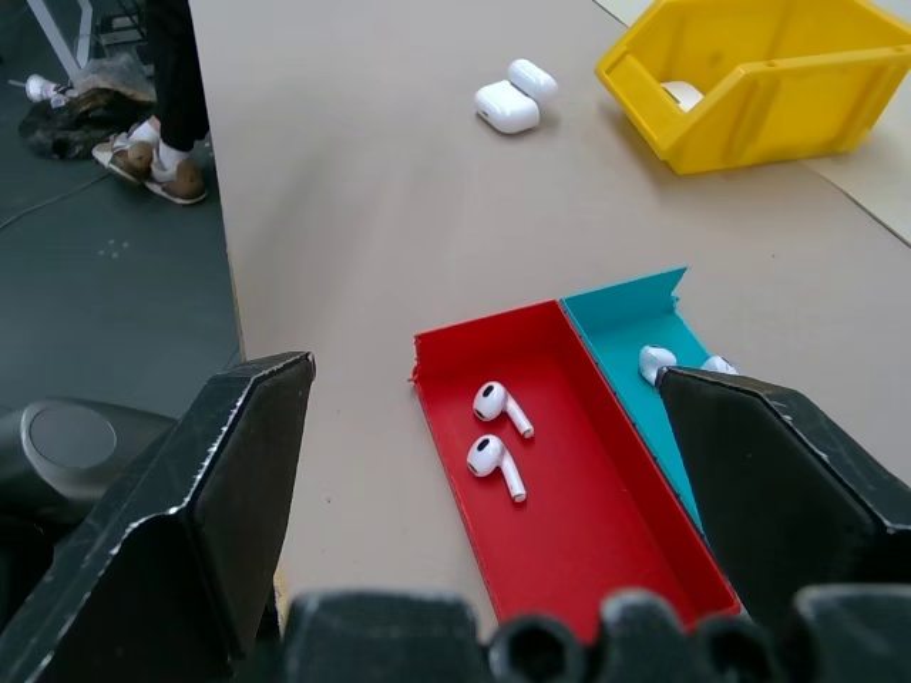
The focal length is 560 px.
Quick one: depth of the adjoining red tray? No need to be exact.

229 mm

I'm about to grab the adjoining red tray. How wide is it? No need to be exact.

80 mm

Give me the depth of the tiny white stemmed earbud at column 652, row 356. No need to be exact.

271 mm

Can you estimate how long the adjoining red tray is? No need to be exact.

126 mm

